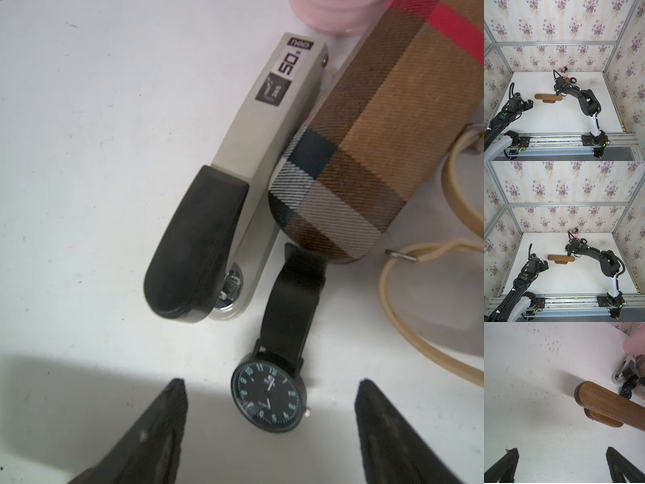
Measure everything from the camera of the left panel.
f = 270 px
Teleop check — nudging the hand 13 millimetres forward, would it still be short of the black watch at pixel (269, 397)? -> yes
